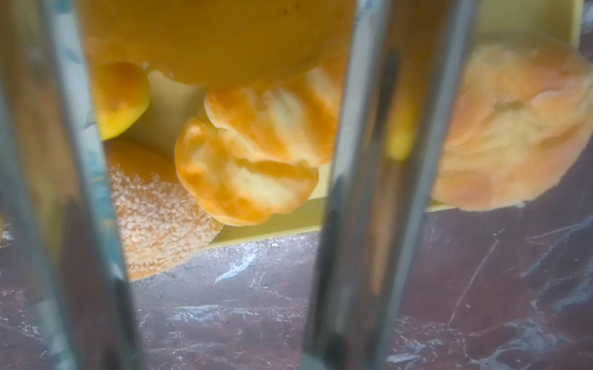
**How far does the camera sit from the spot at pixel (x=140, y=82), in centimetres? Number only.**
14.4

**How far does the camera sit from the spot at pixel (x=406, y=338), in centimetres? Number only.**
24.4

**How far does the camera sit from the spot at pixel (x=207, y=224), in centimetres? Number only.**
16.9

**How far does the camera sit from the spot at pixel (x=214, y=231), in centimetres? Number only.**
17.7

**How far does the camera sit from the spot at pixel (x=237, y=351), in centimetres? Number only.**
24.6

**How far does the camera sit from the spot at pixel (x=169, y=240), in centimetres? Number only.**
15.6

